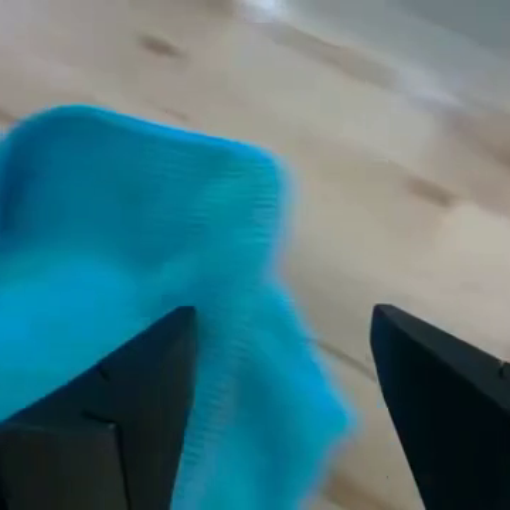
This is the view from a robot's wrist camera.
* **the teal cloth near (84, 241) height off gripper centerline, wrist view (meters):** 0.007 up
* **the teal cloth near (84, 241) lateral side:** left
